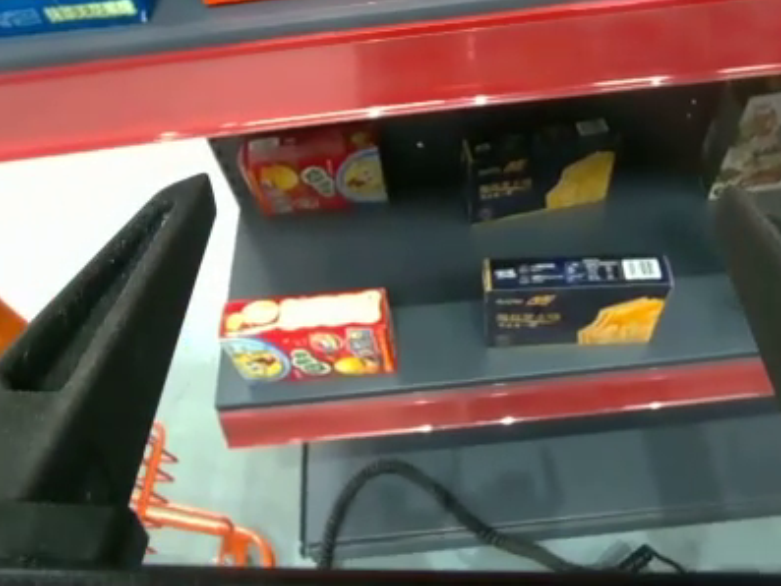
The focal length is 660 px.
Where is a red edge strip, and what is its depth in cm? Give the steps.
Location: (717, 34)
Edge pixels: (477, 15), (486, 103)
Size in pixels = √((486 - 477)² + (103 - 15)²) = 88 px
Physical size ≈ 3.8 cm
Depth = focal length × physical size / size in pixels = 660 × 3.8 / 88 = 28.5 cm
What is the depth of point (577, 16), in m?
0.278
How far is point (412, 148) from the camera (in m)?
0.740
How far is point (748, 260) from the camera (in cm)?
11.6
